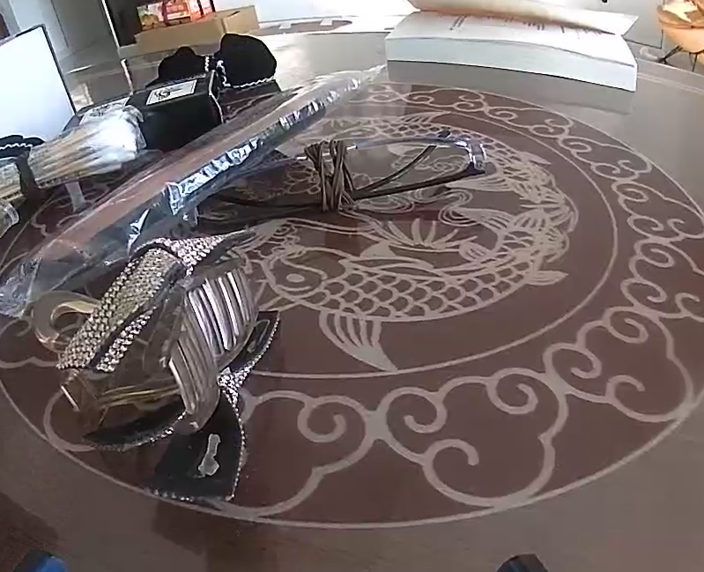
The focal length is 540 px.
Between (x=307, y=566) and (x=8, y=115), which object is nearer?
(x=307, y=566)

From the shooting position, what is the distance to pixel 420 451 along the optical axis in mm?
142

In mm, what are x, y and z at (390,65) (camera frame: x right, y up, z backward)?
(36, 184, -426)

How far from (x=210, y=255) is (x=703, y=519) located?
6.17 inches

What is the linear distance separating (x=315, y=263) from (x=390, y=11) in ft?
9.382

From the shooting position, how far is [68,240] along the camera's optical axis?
18.4cm

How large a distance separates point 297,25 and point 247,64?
274.3cm

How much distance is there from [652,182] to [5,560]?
326 millimetres

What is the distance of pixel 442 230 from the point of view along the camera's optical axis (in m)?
0.225

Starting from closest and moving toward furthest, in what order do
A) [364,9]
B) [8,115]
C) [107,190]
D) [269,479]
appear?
[269,479], [107,190], [8,115], [364,9]

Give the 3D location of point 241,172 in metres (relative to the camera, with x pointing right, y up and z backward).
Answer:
(-0.046, 0.050, -0.229)

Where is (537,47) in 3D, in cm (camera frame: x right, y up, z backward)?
(15.0, 19.7, -39.0)

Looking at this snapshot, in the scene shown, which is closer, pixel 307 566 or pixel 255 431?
pixel 307 566

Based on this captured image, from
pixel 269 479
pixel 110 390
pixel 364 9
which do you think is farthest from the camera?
pixel 364 9

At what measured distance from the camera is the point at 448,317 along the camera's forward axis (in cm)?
18.4

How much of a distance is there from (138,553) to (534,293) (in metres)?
0.156

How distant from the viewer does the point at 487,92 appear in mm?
361

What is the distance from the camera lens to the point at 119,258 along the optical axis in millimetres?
187

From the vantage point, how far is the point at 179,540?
125 mm

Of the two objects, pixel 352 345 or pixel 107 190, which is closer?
pixel 352 345

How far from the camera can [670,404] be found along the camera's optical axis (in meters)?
0.147

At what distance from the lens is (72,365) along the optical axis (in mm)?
117

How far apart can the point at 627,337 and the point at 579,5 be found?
2.755m
